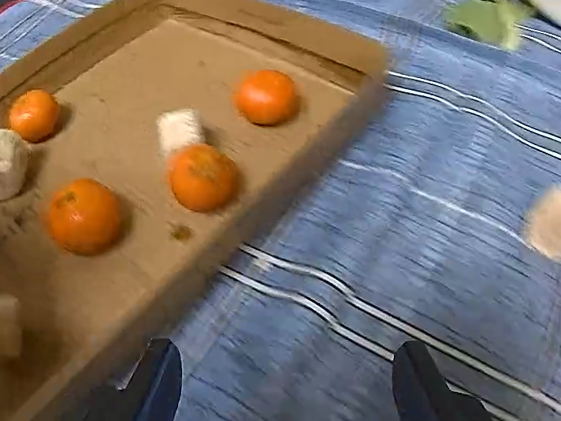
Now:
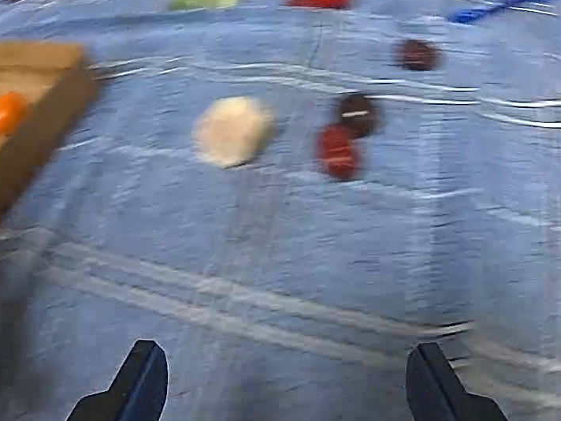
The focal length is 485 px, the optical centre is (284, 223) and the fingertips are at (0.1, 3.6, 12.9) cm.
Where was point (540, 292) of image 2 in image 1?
out of view
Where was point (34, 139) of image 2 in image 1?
[322, 150]
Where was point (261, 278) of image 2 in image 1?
out of view
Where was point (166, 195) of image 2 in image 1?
[484, 274]
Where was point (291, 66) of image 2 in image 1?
out of view
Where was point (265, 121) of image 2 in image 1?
out of view
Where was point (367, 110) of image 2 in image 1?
out of view
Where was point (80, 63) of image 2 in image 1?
[380, 69]
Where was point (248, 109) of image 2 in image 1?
out of view
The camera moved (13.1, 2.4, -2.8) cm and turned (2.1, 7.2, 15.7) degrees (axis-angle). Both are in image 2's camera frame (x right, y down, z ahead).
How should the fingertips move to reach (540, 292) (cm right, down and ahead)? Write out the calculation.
Match in image 1: out of view, so can't triangulate
Estimated depth ~ 18.6 cm
Right of the camera ~ 11.0 cm
Down from the camera ~ 3.0 cm
Offset = (right, down, depth) - fingertips = (11.0, 3.0, 18.6) - (0.1, 3.6, 12.9) = (10.9, -0.6, 5.7) cm
Between the fingers? no
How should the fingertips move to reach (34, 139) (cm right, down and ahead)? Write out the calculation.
Match in image 1: (322, 150)
Lens distortion: too large to triangulate
Estimated depth ~ 26.1 cm
Right of the camera ~ -15.1 cm
Down from the camera ~ -5.0 cm
Offset = (right, down, depth) - fingertips = (-15.1, -5.0, 26.1) - (0.1, 3.6, 12.9) = (-15.2, -8.6, 13.2) cm
Between the fingers? no
